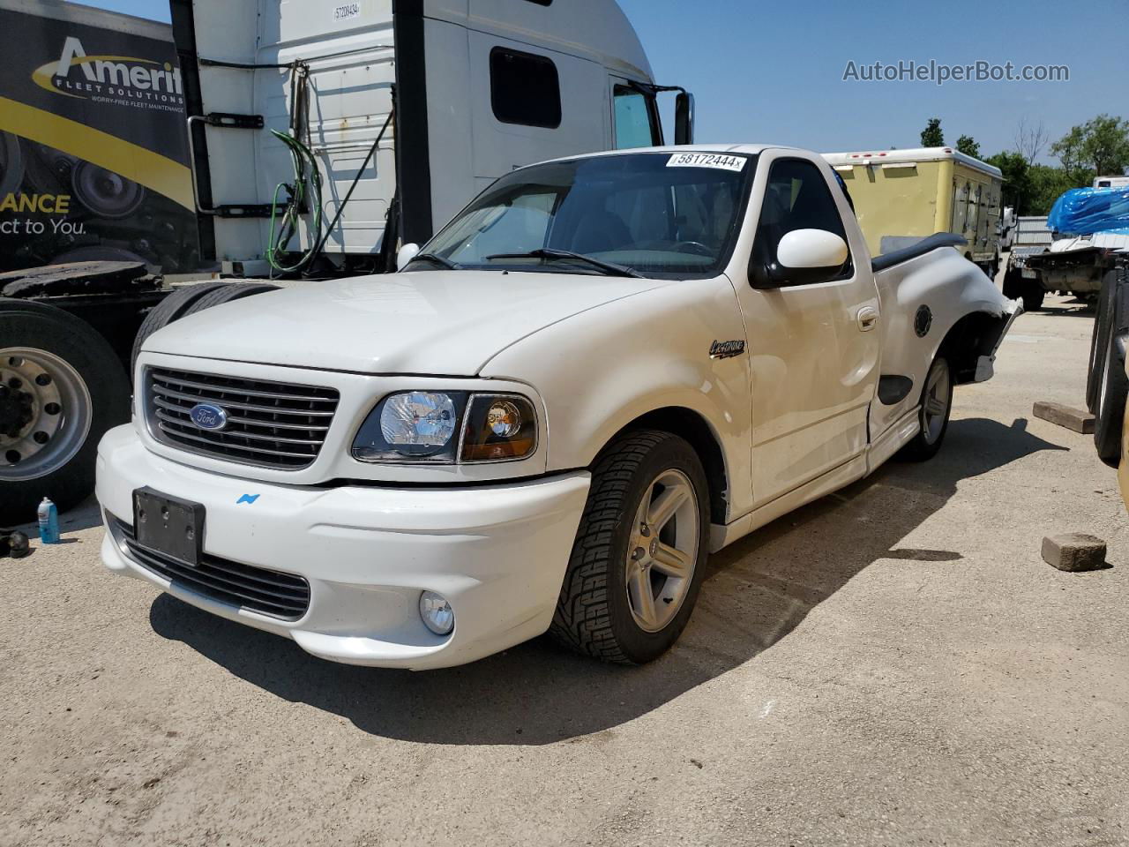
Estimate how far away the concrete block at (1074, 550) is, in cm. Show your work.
Edge pixels: (1040, 552), (1107, 552)
Actual span ≈ 28.4 cm
Span in pixels = 1107 − 1040 = 67 px
Focal length ≈ 920 px
Depth = focal length × actual span / span in pixels = 920 × 28.4 / 67 = 390.0 cm
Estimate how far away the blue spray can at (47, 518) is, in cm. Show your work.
Edge pixels: (46, 497), (49, 544)
Actual span ≈ 21.5 cm
Span in pixels = √((49 − 46)² + (544 − 497)²) = 47 px
Depth = focal length × actual span / span in pixels = 920 × 21.5 / 47 = 420.9 cm
